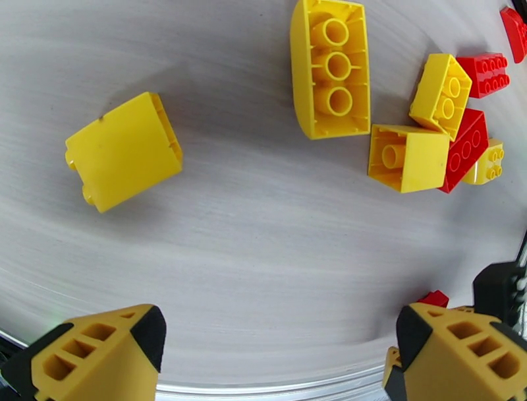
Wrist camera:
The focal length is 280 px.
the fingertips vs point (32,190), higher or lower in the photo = lower
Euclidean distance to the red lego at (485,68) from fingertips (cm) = 21.9
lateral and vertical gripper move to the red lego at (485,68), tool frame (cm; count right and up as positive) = [15.9, 10.4]
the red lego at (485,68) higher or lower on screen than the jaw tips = higher
